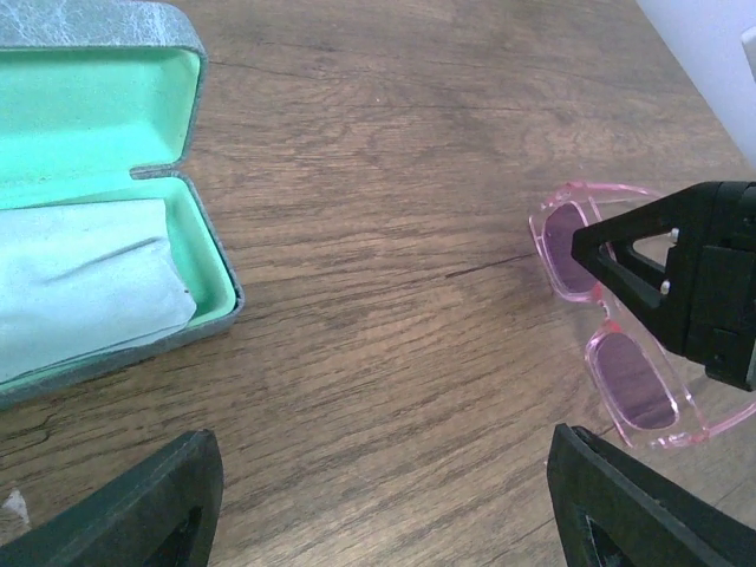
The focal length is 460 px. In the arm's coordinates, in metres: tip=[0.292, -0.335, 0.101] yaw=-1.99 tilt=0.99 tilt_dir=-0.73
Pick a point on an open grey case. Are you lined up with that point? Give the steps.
Open grey case: pixel (189, 72)
Spot straight below the gripper: (280, 488)
Gap right in the image ~ -0.058 m
Gap up in the image ~ 0.114 m
Image right, in the arm's axes = (cos(yaw), sin(yaw)) = (cos(-1.99), sin(-1.99)) = (-0.407, -0.913)
Image up, in the arm's axes = (-sin(yaw), cos(yaw)) = (0.913, -0.407)
Move = gap right * image right + gap up * image up = -0.058 * (-0.407, -0.913) + 0.114 * (0.913, -0.407) = (0.128, 0.007) m
Goal = tip + move = (0.292, -0.335) + (0.128, 0.007) = (0.420, -0.328) m
Length of the move = sqrt(0.128**2 + 0.007**2) = 0.128 m
Lined up (within 0.02 m)? 0.128 >= 0.02, so no
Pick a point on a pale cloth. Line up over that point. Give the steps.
Pale cloth: pixel (83, 278)
Spot straight below the gripper: (280, 488)
Gap right in the image ~ -0.079 m
Gap up in the image ~ 0.065 m
Image right, in the arm's axes = (cos(yaw), sin(yaw)) = (cos(-1.99), sin(-1.99)) = (-0.407, -0.913)
Image up, in the arm's axes = (-sin(yaw), cos(yaw)) = (0.913, -0.407)
Move = gap right * image right + gap up * image up = -0.079 * (-0.407, -0.913) + 0.065 * (0.913, -0.407) = (0.091, 0.046) m
Goal = tip + move = (0.292, -0.335) + (0.091, 0.046) = (0.383, -0.289) m
Length of the move = sqrt(0.091**2 + 0.046**2) = 0.102 m
Lined up before moving (within 0.02 m)? 0.102 >= 0.02, so no
